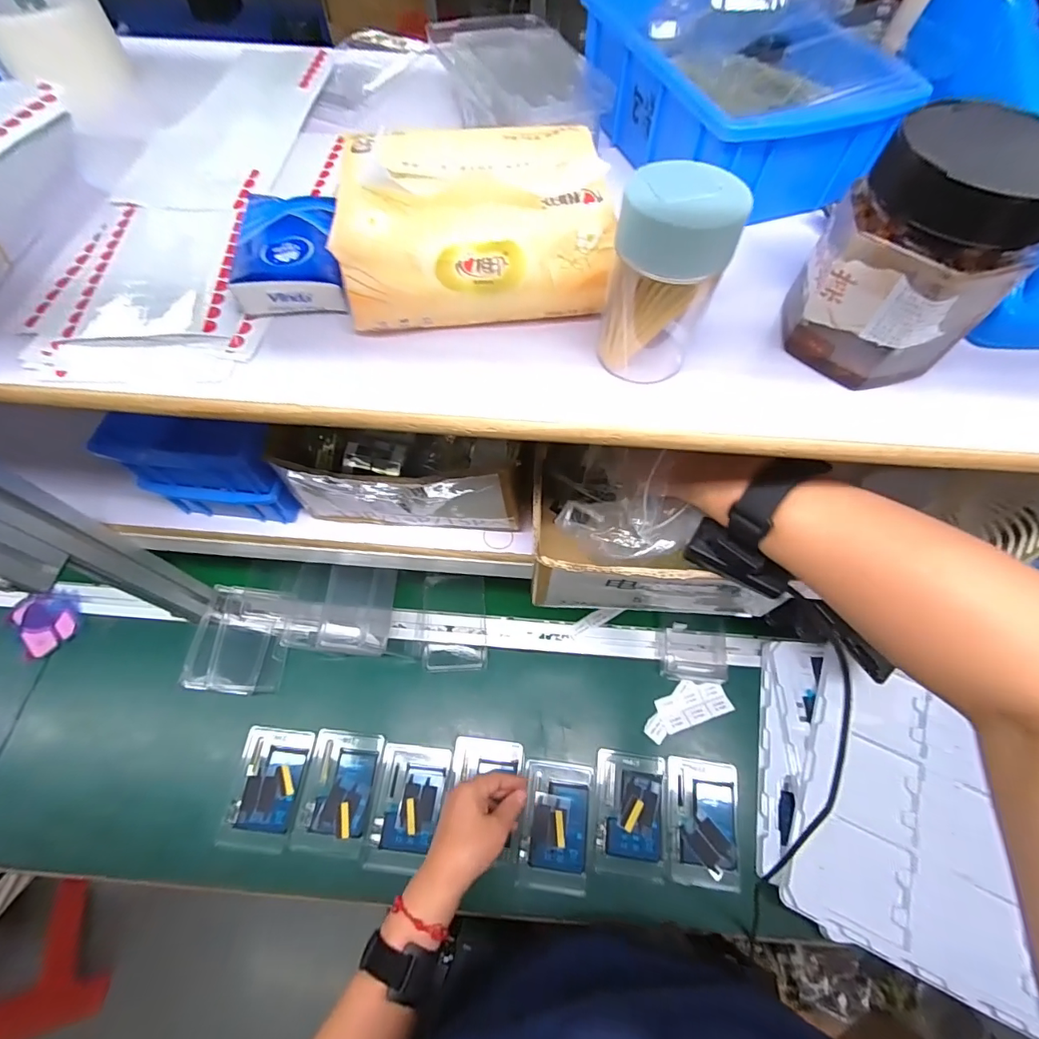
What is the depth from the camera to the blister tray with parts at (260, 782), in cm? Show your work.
Edges: (284, 729), (249, 850)
Actual size parallel to the image plane: about 15.4 cm
Size in pixels = sqrt((284 - 249)^2 + (850 - 729)^2) = 126 px
Focal length: about 480 px
Distance = focal length * actual size / size in pixels = 480 * 15.4 / 126 = 58.7 cm
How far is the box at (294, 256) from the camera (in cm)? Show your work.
Edges: (289, 198), (289, 314)
Actual size parallel to the image plane: about 6.3 cm
Size in pixels = 314 - 198 = 116 px
Distance = focal length * actual size / size in pixels = 480 * 6.3 / 116 = 26.1 cm
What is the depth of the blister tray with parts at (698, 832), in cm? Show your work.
Edges: (699, 758), (702, 887)
Actual size parallel to the image plane: about 15.5 cm
Size in pixels = sqrt((702 - 699)^2 + (887 - 758)^2) = 129 px
Distance = focal length * actual size / size in pixels = 480 * 15.5 / 129 = 57.7 cm
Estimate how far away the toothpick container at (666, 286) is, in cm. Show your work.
Edges: (703, 162), (614, 376)
Actual size parallel to the image plane: about 10.5 cm
Size in pixels = sqrt((703 - 614)^2 + (376 - 162)^2) = 232 px
Distance = focal length * actual size / size in pixels = 480 * 10.5 / 232 = 21.7 cm
